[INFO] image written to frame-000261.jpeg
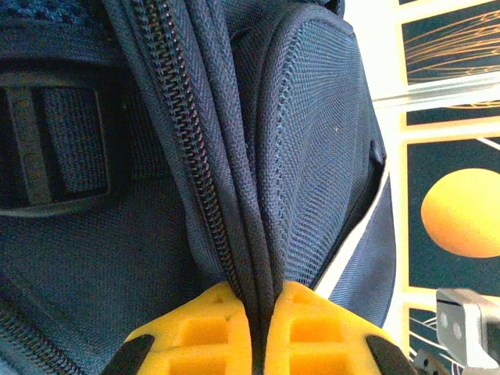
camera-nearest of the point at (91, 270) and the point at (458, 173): the point at (91, 270)
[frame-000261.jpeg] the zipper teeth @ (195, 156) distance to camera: 7.3cm
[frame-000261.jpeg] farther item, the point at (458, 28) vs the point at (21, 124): the point at (458, 28)
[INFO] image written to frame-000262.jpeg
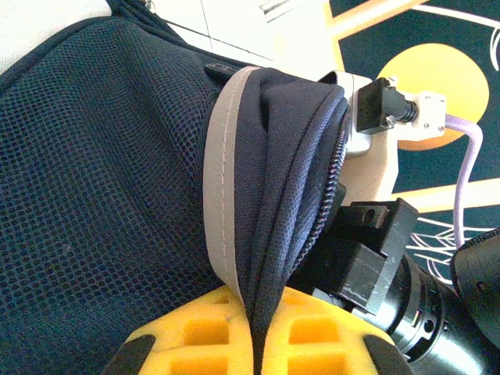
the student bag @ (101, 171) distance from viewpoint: 13.0cm
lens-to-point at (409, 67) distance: 53.5cm
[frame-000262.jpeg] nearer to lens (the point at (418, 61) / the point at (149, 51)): the point at (149, 51)
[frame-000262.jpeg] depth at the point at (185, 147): 11.8cm
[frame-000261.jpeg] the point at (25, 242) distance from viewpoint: 8.0cm
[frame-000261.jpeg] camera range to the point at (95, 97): 8.0cm
